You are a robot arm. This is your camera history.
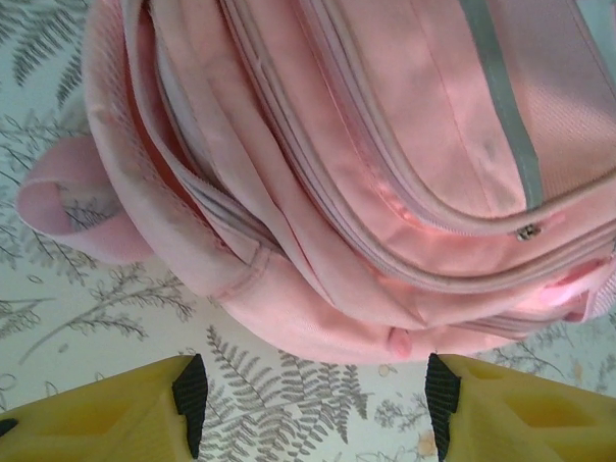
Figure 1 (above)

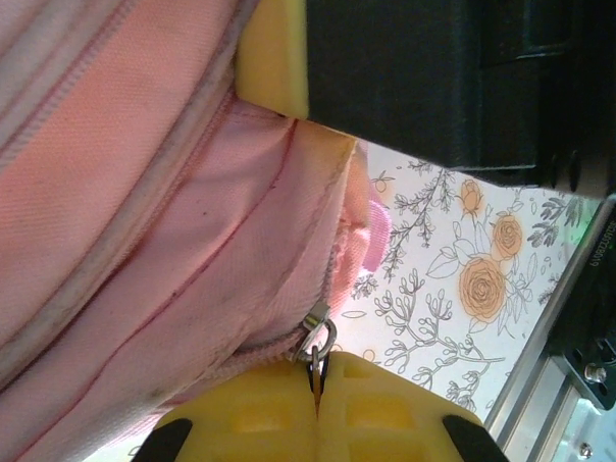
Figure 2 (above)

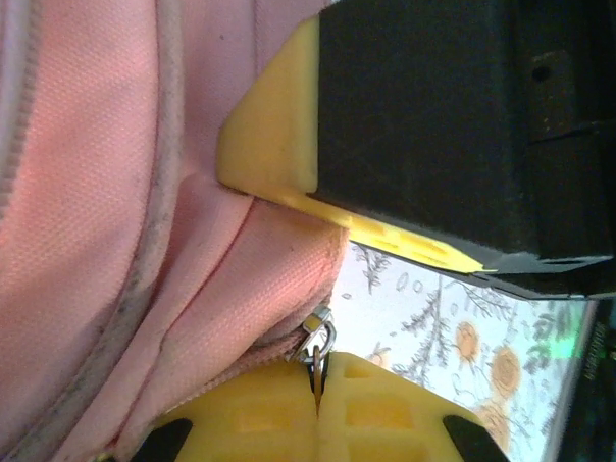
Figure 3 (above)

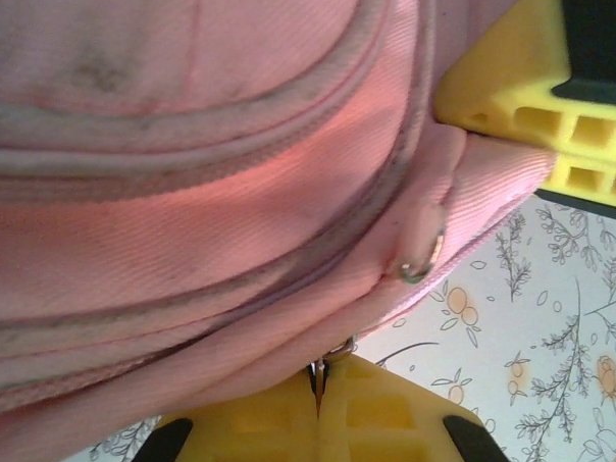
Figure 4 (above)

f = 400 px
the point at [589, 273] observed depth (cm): 23
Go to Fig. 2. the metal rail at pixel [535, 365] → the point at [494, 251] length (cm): 8
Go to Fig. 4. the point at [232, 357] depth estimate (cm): 7
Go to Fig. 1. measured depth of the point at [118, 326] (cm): 19
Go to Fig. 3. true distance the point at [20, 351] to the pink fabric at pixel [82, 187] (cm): 3
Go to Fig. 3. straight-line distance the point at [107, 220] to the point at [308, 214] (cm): 4
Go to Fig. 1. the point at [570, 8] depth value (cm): 20
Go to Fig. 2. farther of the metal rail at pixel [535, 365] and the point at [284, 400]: metal rail at pixel [535, 365]
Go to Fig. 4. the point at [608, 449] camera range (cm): 20
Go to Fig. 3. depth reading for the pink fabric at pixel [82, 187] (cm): 6
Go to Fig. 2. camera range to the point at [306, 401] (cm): 7
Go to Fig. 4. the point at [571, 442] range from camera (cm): 19
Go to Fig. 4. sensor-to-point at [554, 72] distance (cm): 8
